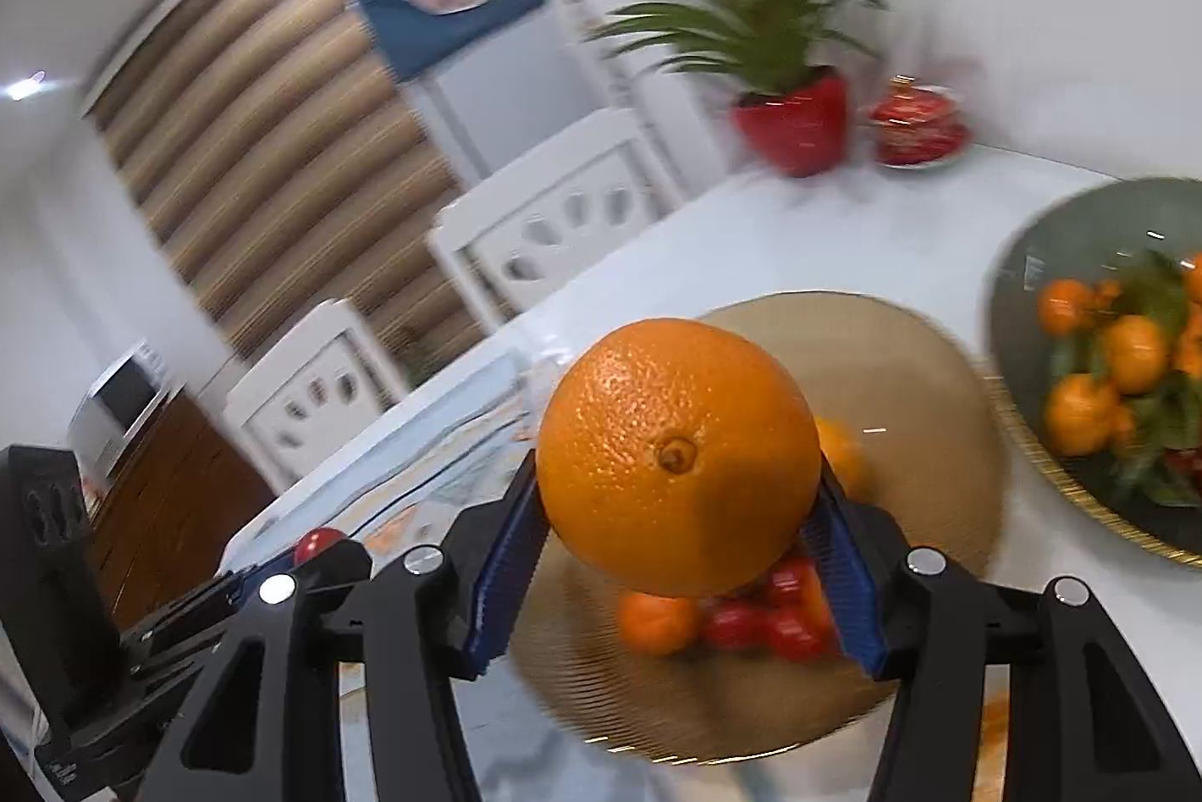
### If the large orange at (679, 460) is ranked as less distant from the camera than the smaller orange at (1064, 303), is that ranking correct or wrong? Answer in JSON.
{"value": "correct"}

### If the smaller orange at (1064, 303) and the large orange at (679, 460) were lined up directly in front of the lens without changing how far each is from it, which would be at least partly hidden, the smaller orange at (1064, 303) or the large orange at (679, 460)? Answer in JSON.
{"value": "the smaller orange"}

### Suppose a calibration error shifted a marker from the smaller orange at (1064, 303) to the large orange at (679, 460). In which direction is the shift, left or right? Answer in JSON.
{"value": "left"}

